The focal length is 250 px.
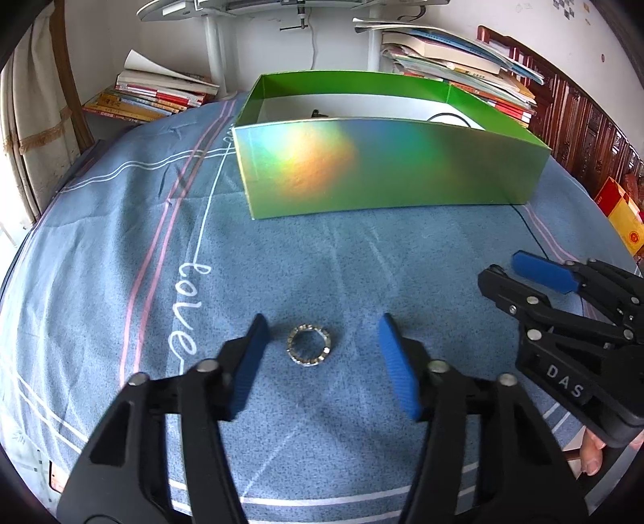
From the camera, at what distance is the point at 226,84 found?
17.35 inches

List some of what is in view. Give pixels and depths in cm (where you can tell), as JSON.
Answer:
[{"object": "blue bedsheet", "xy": [362, 262], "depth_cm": 15.7}, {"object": "sparkly silver ring", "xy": [308, 346]}]

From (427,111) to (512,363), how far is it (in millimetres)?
349

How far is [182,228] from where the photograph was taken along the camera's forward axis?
6.99 inches

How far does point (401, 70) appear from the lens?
36.5 centimetres

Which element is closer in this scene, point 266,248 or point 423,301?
point 423,301

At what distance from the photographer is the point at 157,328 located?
123mm

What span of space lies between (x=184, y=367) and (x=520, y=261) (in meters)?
0.23

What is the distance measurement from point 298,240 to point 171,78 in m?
0.46

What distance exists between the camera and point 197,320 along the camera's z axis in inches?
5.11

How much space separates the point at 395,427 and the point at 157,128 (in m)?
0.53

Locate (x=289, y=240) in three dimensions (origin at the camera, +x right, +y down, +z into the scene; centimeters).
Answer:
(-2.2, -1.1, 16.9)

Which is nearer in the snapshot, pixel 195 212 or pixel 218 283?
pixel 218 283

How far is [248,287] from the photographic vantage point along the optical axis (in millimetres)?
146

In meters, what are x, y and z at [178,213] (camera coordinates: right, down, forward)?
(-0.125, -0.037, 0.189)

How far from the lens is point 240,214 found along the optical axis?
186 millimetres

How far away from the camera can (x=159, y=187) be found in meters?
0.22

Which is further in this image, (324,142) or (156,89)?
(156,89)
